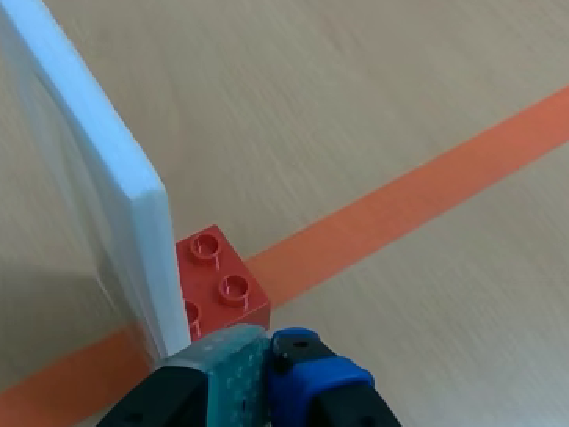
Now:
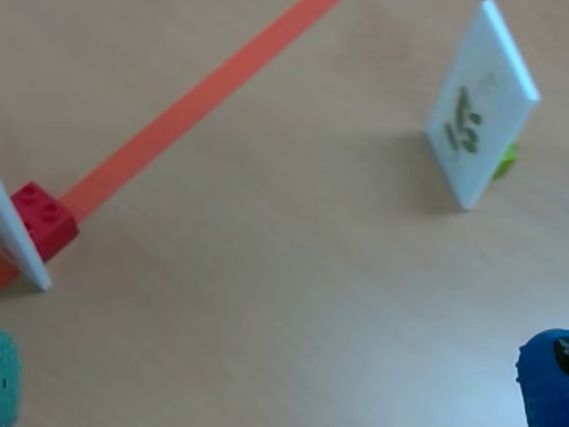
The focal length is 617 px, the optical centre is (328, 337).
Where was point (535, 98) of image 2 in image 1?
out of view
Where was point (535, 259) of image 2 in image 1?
out of view
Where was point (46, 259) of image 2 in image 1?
hidden
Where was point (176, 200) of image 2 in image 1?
[440, 308]
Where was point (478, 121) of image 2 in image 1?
out of view
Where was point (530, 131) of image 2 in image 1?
out of view
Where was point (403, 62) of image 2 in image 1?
out of view
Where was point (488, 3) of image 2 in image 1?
out of view
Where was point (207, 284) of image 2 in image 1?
out of view
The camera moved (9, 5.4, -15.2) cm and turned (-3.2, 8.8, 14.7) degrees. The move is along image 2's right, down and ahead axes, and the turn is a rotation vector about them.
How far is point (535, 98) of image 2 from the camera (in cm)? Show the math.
Same point in image 1: out of view, so can't triangulate
Depth by eye ≈ 29.3 cm
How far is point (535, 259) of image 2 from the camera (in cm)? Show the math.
Same point in image 1: out of view, so can't triangulate
Depth by eye ≈ 37.2 cm
